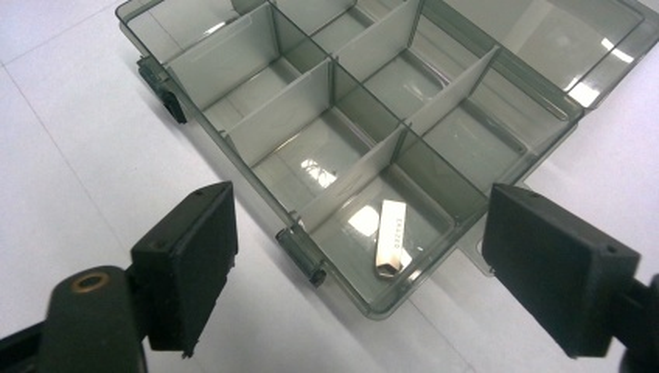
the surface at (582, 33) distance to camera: 0.211m.
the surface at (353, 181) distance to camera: 0.152m.
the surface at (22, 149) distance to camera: 0.190m.
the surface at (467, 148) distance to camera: 0.184m.
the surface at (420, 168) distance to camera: 0.161m.
